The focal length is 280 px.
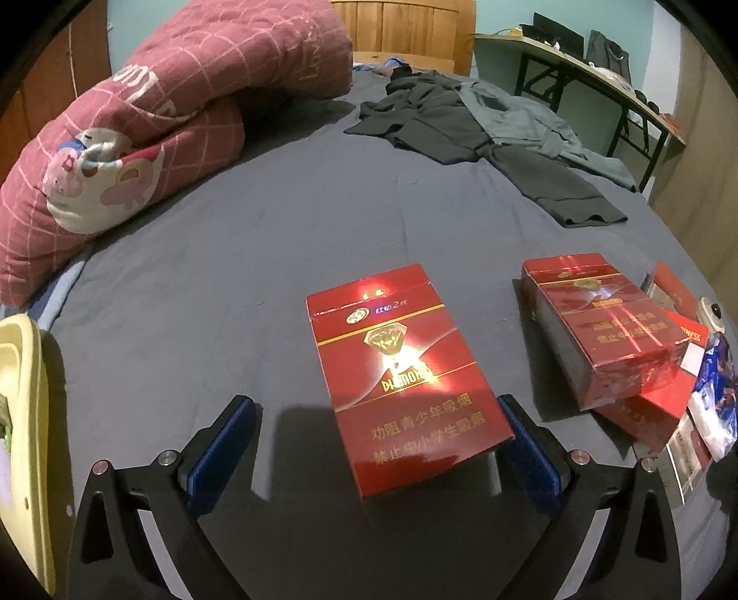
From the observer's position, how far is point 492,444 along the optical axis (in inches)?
2.82

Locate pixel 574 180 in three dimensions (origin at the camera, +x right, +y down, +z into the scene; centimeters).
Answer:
(23.2, -15.6, 24.0)

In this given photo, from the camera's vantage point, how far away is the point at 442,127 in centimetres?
26.2

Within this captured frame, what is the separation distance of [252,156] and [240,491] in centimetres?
32.2

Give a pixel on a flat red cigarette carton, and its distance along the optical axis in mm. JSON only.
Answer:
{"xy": [406, 374], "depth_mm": 89}

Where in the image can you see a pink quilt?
(152, 125)

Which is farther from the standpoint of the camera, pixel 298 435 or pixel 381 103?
pixel 381 103

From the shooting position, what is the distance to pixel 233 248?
173 millimetres

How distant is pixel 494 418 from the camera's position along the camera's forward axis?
7.6 cm

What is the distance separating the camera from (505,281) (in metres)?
0.154

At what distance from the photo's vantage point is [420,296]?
110mm

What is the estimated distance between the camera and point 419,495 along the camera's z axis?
9.1cm

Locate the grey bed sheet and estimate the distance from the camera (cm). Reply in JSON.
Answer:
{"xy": [231, 259], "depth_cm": 16.6}

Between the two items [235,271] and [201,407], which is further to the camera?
[235,271]

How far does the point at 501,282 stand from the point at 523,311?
0.89 inches

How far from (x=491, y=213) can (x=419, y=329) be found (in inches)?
5.83

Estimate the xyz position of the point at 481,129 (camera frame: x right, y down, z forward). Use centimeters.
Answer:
(12.7, -21.9, 26.6)

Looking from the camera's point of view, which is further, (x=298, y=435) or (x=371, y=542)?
(x=298, y=435)

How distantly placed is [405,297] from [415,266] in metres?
0.019

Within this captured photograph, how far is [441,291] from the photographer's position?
0.490 ft
